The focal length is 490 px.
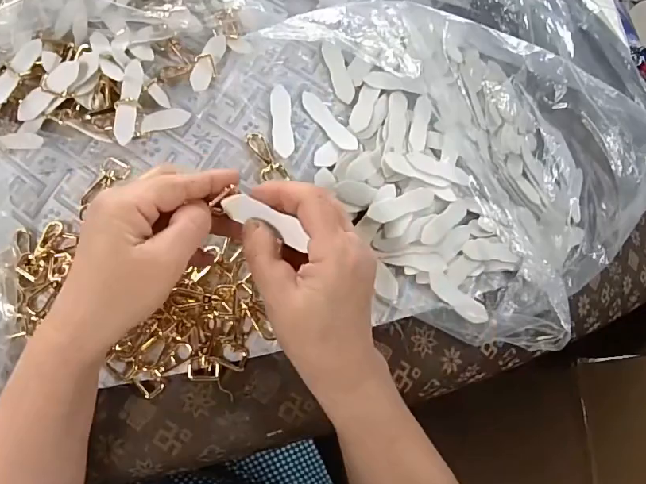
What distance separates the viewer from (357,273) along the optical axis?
0.919 ft

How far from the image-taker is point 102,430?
11.78 inches

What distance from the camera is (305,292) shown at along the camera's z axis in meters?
0.284

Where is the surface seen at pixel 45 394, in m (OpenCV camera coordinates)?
(-0.147, 0.086, 0.225)

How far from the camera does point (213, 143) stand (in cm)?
38.0

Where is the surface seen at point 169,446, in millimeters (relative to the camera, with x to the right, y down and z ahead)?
(-103, 146, 310)

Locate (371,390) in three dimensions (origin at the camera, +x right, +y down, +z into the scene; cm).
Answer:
(3.3, 9.1, 29.3)

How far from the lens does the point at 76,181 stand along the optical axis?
0.337 m

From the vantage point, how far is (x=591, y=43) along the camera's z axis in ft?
1.700

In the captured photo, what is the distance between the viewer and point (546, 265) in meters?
0.350

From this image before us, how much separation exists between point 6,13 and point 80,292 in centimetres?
25.7

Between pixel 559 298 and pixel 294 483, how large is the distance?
32.4 cm

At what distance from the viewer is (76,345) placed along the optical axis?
234mm

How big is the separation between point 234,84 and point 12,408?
30.9 centimetres

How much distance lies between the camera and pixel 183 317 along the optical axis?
33.0 centimetres
